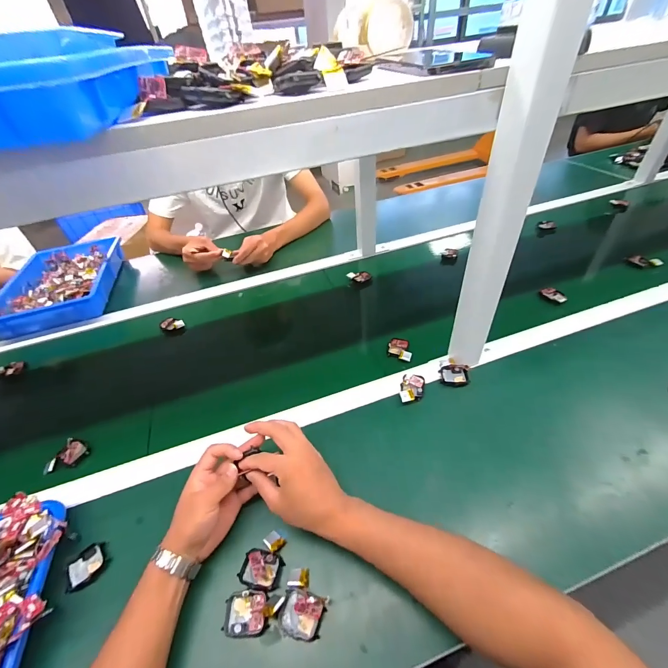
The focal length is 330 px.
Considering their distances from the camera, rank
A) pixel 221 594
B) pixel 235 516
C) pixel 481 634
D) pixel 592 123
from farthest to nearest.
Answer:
pixel 592 123
pixel 235 516
pixel 221 594
pixel 481 634

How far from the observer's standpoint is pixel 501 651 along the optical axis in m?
0.28

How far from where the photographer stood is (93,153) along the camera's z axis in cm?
25.4

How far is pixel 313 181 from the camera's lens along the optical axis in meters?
0.96

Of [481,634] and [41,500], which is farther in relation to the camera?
[41,500]

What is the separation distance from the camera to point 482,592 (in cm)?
30.5

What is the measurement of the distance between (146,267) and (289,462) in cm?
90.4

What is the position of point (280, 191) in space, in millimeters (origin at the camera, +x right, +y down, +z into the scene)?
(-182, -482, 1101)

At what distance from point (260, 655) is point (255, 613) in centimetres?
3.4

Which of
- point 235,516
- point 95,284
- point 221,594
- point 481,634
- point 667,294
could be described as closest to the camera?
point 481,634

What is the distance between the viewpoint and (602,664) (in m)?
0.25

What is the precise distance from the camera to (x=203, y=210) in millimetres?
1042

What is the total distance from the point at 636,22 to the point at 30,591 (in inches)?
46.54

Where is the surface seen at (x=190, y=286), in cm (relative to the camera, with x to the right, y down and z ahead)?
(-38.4, -12.7, 87.2)

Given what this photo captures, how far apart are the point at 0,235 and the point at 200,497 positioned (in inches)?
42.73

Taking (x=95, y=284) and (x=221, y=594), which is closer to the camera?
(x=221, y=594)

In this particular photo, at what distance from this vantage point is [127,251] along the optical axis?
2.12 meters

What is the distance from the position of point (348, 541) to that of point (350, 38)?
0.67 meters

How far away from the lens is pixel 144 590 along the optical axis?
337 mm

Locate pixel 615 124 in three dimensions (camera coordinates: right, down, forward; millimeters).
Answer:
(1093, -812, 1263)

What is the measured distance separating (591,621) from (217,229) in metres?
1.18

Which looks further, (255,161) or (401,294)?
(401,294)

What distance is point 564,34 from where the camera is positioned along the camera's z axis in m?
0.28
